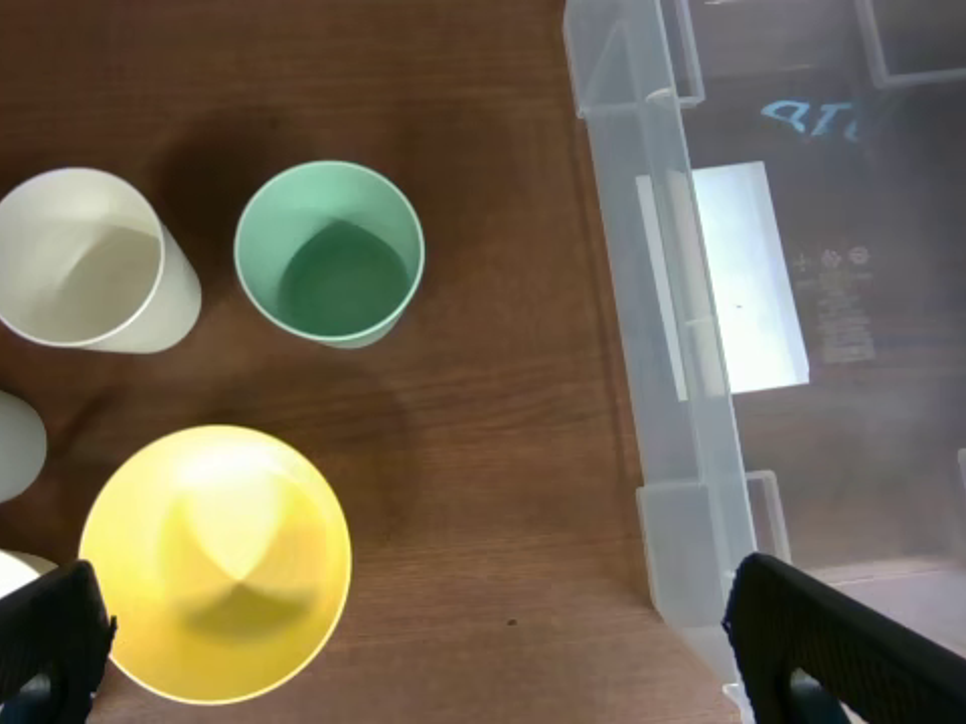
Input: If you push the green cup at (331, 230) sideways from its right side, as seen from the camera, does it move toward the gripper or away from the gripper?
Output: away from the gripper
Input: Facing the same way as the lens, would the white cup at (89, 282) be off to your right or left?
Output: left
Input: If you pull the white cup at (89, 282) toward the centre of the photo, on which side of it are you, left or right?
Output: right
